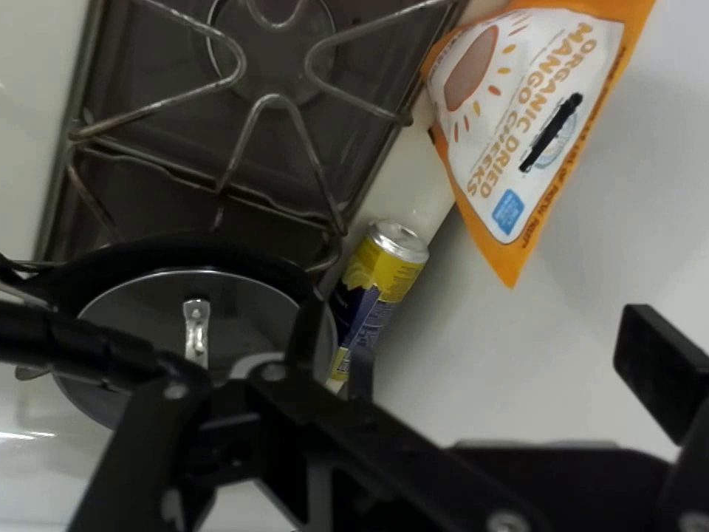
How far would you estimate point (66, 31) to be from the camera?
1.137 ft

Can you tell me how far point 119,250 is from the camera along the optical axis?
33.7 centimetres

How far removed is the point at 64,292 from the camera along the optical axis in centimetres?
34.1

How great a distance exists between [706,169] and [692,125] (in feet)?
0.101

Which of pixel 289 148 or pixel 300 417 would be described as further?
pixel 289 148

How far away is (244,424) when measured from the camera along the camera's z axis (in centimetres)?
11.2

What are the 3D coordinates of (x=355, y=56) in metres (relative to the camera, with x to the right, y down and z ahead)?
(0.001, -0.147, 0.381)

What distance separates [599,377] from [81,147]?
377 millimetres

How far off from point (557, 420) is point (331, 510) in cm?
29.1

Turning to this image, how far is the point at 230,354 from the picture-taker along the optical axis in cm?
44.4

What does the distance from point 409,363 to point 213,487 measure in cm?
39.8

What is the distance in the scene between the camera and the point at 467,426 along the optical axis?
0.424 meters

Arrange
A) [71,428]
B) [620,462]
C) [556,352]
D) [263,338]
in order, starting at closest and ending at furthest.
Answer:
[620,462], [556,352], [263,338], [71,428]

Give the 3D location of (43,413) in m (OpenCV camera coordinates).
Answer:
(-0.288, 0.137, 0.512)

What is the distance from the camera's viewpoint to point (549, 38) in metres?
0.287

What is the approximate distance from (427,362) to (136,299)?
0.814ft

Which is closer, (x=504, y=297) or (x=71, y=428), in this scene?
(x=504, y=297)

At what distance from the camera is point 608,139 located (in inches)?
14.07

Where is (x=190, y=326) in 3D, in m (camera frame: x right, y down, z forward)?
(-0.111, 0.041, 0.373)

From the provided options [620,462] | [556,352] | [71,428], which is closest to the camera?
[620,462]

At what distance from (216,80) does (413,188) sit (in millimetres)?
174

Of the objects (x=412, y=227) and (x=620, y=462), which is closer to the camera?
(x=620, y=462)

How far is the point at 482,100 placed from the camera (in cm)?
32.1
